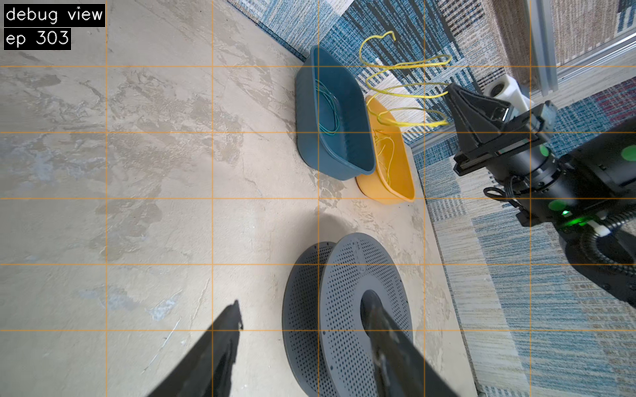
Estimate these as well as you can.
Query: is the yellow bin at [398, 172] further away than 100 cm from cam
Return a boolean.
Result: false
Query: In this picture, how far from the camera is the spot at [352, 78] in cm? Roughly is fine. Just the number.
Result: 50
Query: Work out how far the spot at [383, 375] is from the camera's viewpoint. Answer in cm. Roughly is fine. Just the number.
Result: 8
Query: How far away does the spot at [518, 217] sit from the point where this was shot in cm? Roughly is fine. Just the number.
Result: 31
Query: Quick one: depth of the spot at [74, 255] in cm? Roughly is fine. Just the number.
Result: 18
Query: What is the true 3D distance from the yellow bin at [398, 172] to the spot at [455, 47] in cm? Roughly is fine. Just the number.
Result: 32
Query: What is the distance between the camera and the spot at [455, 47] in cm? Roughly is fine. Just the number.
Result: 55
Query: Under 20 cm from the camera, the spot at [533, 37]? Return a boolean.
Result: false
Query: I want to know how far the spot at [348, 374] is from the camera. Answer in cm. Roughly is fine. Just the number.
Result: 23
